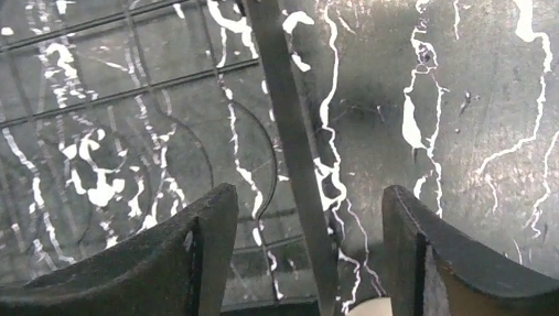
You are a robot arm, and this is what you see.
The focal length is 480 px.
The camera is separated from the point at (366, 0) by 225 millimeters.
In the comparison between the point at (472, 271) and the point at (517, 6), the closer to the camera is the point at (472, 271).
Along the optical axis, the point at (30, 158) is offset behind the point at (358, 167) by 48 millimeters.
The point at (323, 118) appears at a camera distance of 246 millimeters.
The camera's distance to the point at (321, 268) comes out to 252 millimeters.
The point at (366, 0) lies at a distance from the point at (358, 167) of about 85 millimeters.
